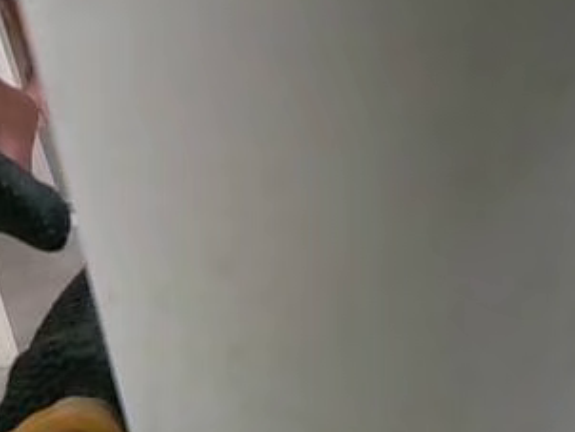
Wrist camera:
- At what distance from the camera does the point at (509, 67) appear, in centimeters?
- About 4.3 cm.
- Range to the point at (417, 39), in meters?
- Its depth is about 0.042 m.
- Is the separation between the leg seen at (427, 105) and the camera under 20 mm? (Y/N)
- N
